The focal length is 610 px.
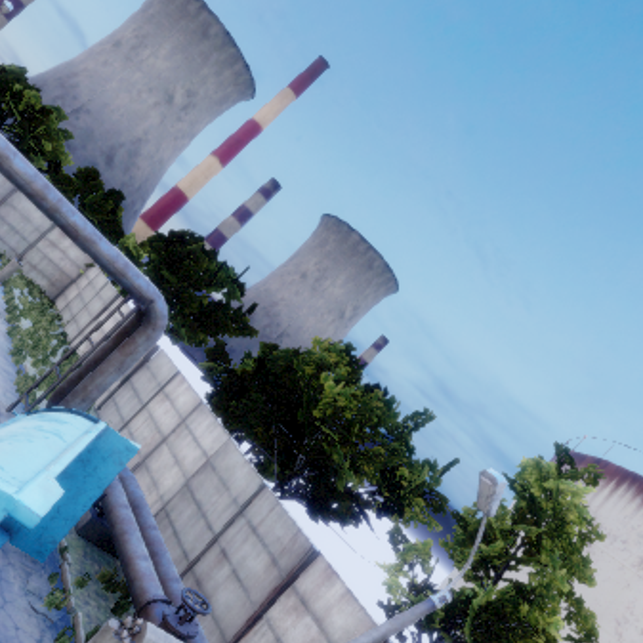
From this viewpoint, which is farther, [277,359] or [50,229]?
[50,229]

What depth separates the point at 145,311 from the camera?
1529 cm

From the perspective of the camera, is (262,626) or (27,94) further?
(27,94)

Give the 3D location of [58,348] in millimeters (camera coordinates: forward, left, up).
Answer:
(28070, 12039, -1262)

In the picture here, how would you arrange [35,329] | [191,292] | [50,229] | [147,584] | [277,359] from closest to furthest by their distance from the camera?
[147,584], [277,359], [35,329], [191,292], [50,229]

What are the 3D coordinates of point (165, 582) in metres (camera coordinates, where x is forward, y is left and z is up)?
(12.88, 3.33, -5.58)

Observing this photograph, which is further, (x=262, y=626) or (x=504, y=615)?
(x=504, y=615)

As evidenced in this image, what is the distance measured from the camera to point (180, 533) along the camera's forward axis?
668 inches

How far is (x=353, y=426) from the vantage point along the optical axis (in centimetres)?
2016

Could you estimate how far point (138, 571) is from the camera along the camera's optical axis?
39.9 ft

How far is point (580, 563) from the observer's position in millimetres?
16856

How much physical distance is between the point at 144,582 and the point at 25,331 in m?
18.0

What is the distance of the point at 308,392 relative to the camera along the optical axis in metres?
20.4

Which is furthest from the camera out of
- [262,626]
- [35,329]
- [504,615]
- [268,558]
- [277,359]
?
[35,329]

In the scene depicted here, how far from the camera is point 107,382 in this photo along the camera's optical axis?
49.8 ft

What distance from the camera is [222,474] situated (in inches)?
692

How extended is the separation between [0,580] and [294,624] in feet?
19.2

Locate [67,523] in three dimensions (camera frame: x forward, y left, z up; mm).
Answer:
(11871, 4948, -3960)

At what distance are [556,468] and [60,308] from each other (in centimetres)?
3120

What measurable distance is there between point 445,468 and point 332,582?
9645 mm

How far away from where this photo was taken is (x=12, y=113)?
40.7m

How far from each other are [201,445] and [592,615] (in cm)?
1273

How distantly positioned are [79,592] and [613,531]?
74.3m
